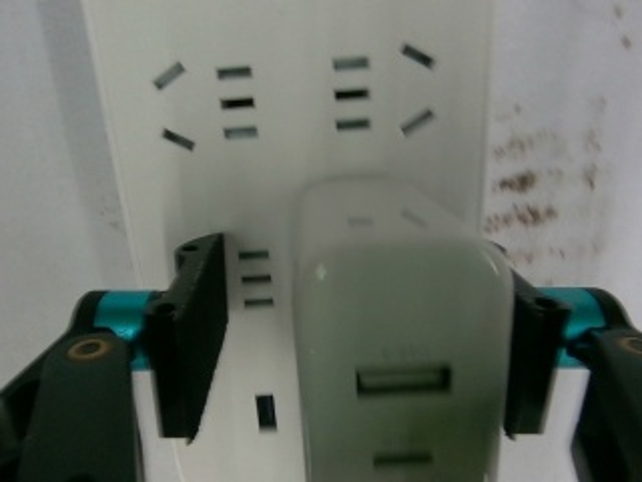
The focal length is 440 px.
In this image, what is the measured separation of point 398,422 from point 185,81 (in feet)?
0.26

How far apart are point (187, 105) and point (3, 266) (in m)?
0.09

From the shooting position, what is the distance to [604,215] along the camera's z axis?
0.14 m

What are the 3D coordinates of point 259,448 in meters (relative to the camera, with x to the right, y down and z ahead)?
(-0.018, 0.060, 0.126)

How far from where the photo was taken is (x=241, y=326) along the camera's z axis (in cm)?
11.3

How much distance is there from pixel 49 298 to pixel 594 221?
0.18 m

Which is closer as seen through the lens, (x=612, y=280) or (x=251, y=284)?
(x=251, y=284)

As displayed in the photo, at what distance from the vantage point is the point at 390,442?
0.220 feet

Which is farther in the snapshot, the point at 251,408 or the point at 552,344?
the point at 251,408

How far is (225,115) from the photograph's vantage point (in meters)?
0.10

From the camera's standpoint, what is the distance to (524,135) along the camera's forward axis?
0.426 ft

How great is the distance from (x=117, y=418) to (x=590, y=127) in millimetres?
140

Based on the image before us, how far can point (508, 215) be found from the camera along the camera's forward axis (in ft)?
0.45

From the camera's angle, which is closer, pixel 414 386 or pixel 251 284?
pixel 414 386

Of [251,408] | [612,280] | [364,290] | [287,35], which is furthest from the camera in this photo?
[612,280]

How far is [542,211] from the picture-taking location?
13.7 cm

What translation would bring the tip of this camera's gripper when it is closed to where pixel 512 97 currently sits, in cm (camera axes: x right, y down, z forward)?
(5.3, -4.7, 1.3)

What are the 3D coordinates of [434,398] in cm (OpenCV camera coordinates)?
(1.7, 2.3, 6.6)

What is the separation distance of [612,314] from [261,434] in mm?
92

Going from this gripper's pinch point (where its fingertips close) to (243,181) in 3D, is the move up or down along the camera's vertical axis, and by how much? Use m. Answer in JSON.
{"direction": "up", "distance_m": 0.020}

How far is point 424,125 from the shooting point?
0.325 ft

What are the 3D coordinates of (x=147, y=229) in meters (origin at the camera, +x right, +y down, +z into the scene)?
(-0.042, -0.003, 0.103)

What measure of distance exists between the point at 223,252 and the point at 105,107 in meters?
0.04

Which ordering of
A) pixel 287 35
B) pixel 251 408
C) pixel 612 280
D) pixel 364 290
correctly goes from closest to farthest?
pixel 364 290 → pixel 287 35 → pixel 251 408 → pixel 612 280

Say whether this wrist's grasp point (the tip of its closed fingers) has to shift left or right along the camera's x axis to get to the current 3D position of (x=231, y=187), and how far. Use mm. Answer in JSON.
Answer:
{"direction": "left", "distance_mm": 21}

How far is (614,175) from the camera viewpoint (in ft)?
0.44

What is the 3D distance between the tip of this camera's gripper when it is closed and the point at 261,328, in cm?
2.3
